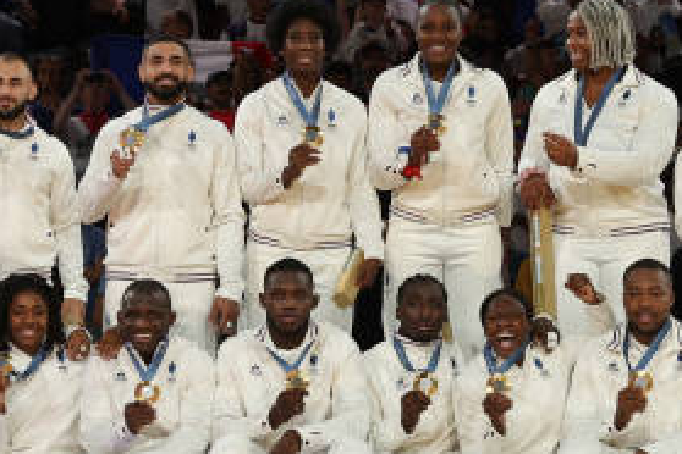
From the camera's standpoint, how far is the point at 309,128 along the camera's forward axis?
35.5 ft

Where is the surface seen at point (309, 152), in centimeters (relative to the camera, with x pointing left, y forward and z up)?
(14, 1056, 33)

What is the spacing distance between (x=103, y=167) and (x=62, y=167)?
268 millimetres

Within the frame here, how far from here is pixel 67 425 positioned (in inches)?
411

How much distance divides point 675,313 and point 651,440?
8.27 feet

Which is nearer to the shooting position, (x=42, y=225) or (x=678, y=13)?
(x=42, y=225)

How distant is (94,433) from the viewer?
1029 centimetres

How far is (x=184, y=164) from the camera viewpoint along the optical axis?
429 inches

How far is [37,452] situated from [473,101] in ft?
8.30

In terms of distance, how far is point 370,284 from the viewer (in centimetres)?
1116

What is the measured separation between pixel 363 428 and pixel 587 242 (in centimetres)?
138

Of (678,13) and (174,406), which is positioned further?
(678,13)

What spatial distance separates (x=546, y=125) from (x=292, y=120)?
1.18 m

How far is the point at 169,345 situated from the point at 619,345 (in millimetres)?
1984

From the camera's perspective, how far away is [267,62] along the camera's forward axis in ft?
46.1

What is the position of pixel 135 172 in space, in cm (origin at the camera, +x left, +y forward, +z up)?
(94, 1089, 25)

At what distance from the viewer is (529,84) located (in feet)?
46.7

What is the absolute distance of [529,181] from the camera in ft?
34.9

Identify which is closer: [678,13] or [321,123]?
[321,123]

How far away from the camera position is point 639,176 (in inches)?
415

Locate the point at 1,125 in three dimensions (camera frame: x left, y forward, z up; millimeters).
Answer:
(1563, 10903, 467)
